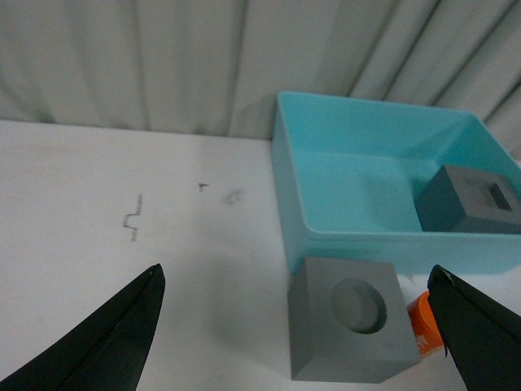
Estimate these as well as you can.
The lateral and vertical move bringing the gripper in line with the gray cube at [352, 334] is 6.5cm right and 15.3cm down.
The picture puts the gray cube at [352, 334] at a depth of 25.9cm.
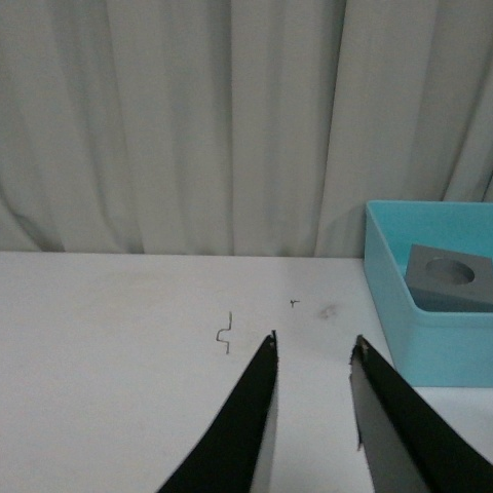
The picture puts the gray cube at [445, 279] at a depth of 44.0cm.
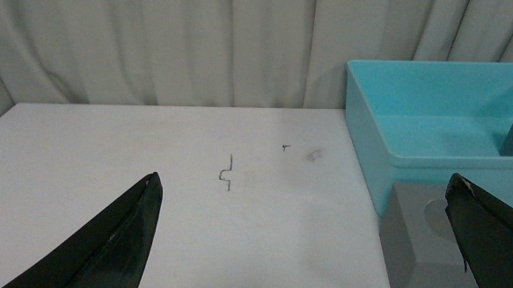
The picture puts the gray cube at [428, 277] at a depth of 28.3cm.
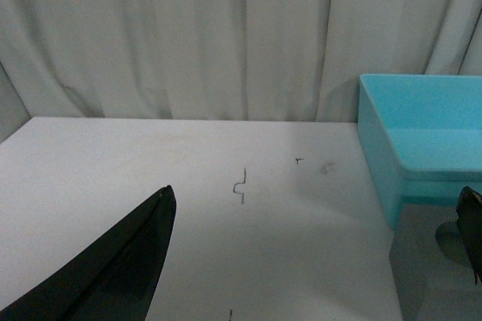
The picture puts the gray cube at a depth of 27.8cm.
